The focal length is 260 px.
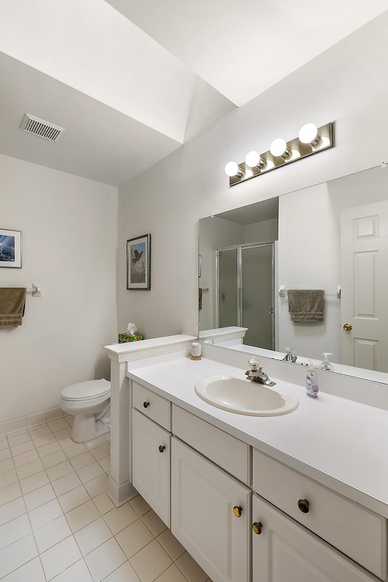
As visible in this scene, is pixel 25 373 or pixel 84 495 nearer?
pixel 84 495

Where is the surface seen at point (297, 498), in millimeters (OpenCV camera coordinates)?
(289, 580, 736)

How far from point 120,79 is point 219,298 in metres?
1.49

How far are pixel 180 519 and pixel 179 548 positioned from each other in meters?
0.27

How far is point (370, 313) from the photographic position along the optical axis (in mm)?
1118

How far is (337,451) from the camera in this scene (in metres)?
0.76

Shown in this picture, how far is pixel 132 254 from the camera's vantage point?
2607mm

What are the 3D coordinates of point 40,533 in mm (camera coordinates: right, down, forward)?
(-775, 1225, 1329)

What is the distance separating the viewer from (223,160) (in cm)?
174

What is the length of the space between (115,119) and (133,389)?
5.70 feet

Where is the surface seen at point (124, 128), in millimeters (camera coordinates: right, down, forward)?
(-494, -1153, 1874)

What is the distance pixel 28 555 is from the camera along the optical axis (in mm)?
1221

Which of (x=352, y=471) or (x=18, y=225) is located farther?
(x=18, y=225)

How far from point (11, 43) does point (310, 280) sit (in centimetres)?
187

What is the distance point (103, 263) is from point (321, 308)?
2.24m

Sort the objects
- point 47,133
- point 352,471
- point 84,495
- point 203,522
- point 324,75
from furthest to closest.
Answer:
point 47,133 > point 84,495 > point 324,75 > point 203,522 > point 352,471

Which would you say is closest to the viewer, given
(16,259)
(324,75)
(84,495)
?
(324,75)

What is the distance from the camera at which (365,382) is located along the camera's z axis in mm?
1093

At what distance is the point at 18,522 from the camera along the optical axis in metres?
1.40

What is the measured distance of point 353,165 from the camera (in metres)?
1.17

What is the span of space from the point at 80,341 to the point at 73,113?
1942mm

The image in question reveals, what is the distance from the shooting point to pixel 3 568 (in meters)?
1.16

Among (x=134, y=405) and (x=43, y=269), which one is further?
(x=43, y=269)
